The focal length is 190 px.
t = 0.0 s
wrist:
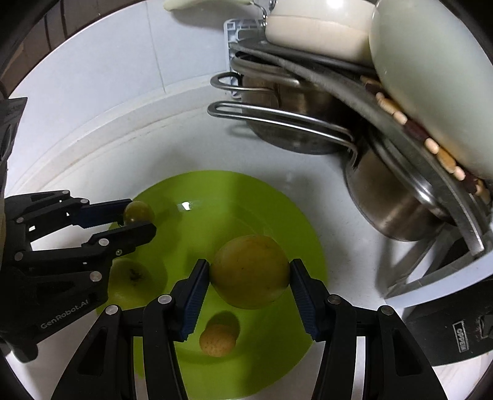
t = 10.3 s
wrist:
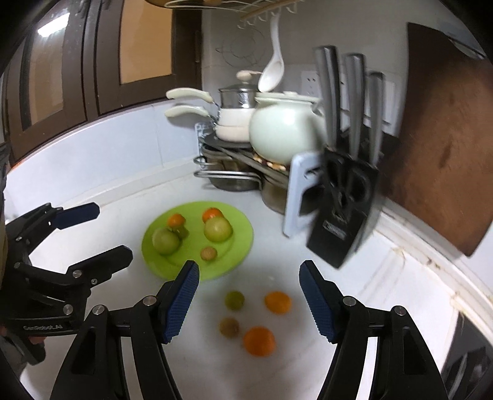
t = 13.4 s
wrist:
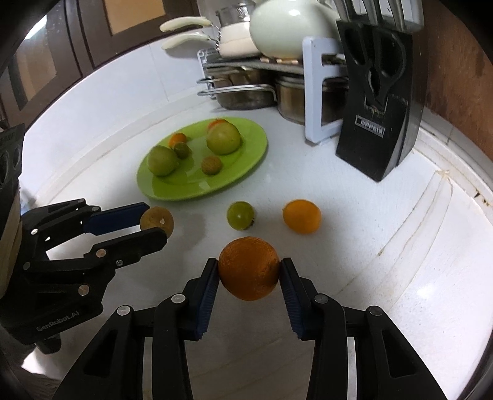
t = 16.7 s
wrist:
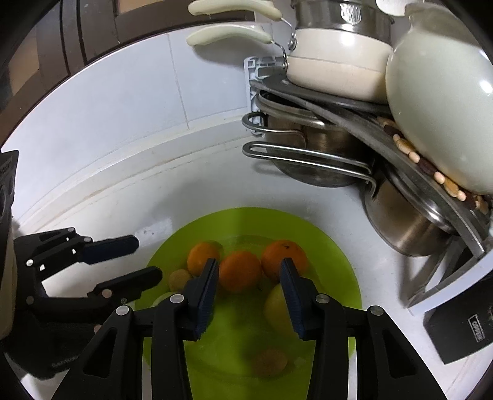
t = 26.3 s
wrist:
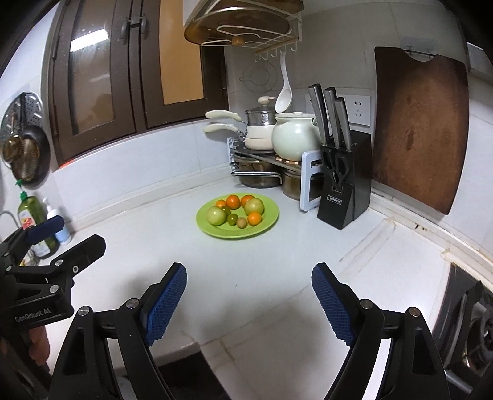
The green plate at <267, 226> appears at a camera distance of 17 inches.
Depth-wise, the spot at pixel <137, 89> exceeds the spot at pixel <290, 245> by 4 inches.
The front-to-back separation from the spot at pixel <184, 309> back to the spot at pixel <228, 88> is 16 inches.
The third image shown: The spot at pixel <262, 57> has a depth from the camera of 10 inches.
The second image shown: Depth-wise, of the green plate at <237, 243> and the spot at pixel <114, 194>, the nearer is the green plate at <237, 243>.
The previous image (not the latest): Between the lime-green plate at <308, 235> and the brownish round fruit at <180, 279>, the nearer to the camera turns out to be the brownish round fruit.
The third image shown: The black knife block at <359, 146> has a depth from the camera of 8 inches.
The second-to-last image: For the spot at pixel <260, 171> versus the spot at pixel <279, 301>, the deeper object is the spot at pixel <260, 171>.
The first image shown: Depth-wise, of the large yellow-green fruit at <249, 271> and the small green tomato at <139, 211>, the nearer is the large yellow-green fruit.
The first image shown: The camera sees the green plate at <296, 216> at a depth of 7 inches.
